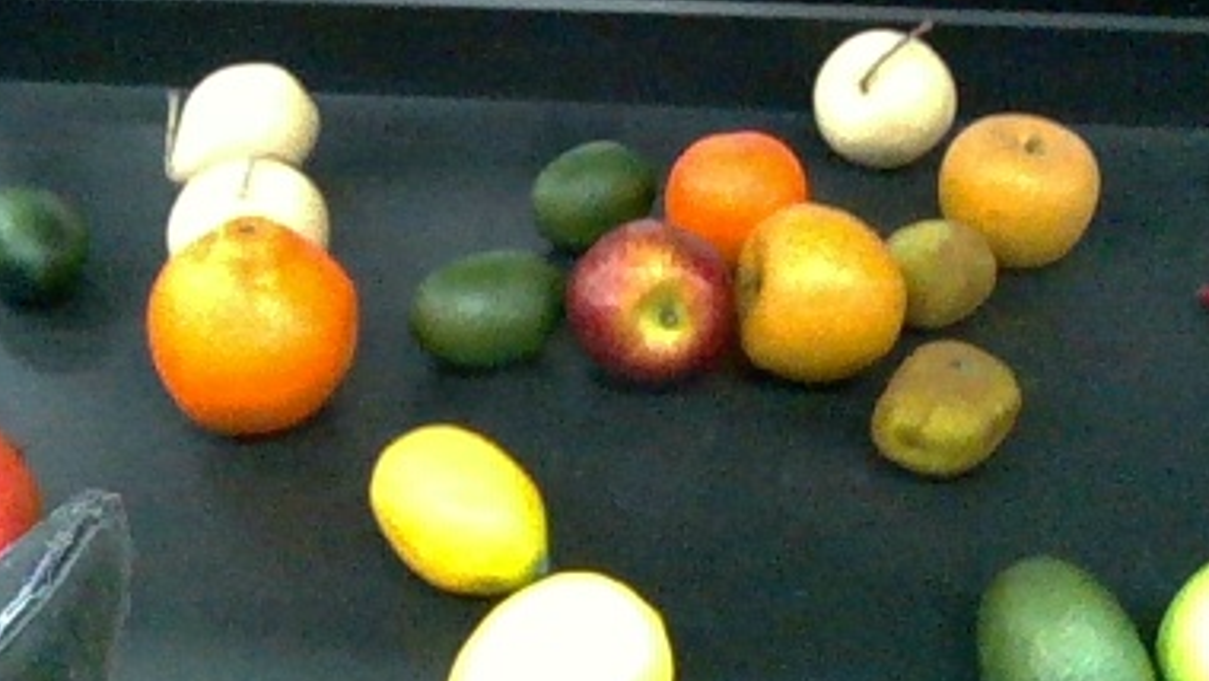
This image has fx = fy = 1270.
Seen from the camera, the smaller yellow fruit @ 456,504 lies at a depth of 52 centimetres.
The smaller yellow fruit @ 456,504 is roughly 7 centimetres across.
